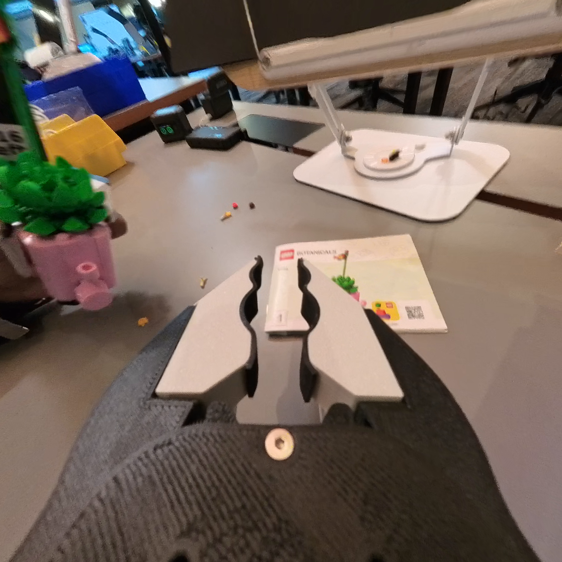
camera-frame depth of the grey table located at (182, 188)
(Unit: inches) About 16.4 in
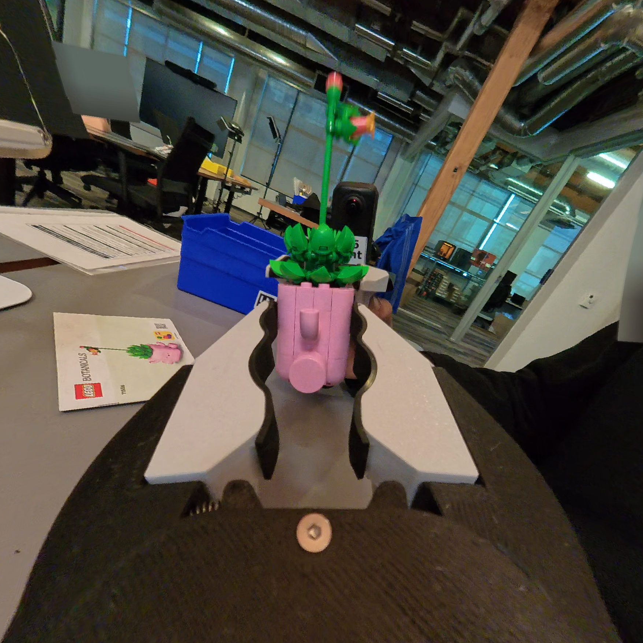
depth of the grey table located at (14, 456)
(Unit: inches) About 6.2 in
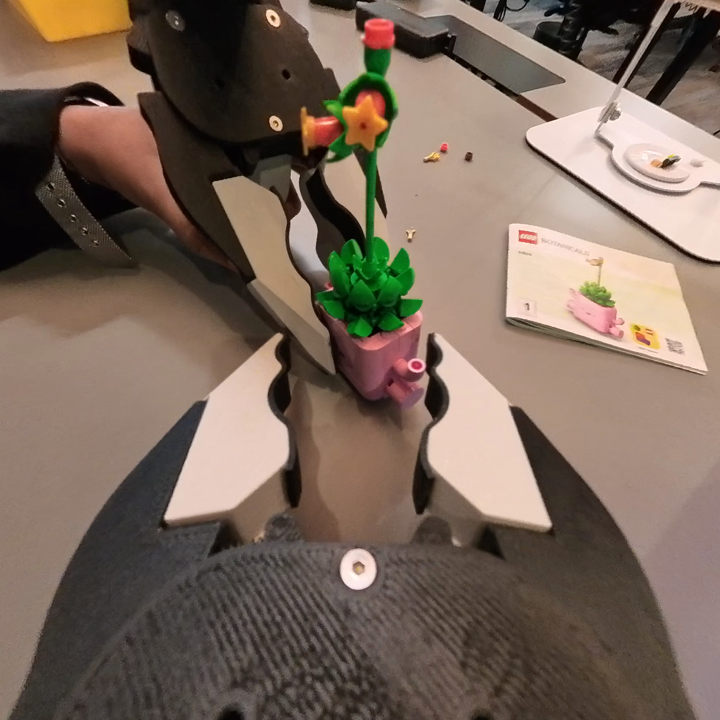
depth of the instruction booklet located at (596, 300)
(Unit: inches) About 8.7 in
